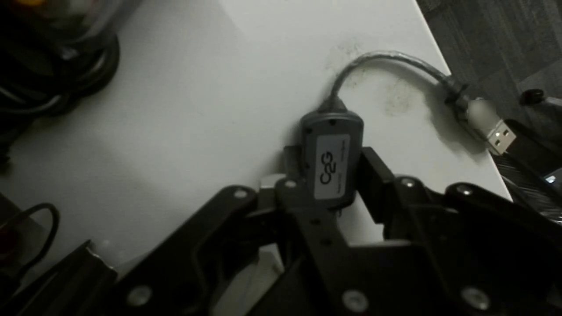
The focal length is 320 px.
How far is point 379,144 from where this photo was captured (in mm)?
176

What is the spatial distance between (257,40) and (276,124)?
0.141 feet

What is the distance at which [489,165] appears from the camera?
178mm

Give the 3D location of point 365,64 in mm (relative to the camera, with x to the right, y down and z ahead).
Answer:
(41, -47, 161)

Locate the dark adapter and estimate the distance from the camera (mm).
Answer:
[332, 151], 155 mm

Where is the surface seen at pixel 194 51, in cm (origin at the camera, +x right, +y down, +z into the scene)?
(-4.4, -5.4, 16.0)

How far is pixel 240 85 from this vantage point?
0.544 feet

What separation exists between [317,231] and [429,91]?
0.114m

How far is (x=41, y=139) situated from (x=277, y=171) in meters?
0.131

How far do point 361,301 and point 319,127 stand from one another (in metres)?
0.094

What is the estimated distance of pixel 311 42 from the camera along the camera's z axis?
0.512ft

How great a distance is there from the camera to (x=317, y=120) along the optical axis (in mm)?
149

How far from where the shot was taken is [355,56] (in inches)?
6.14

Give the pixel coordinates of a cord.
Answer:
(386, 54)

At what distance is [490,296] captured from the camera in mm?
68

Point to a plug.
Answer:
(480,116)

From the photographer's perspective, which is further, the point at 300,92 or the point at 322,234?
the point at 300,92

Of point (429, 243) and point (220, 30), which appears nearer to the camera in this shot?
point (429, 243)

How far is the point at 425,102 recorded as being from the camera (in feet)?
0.546
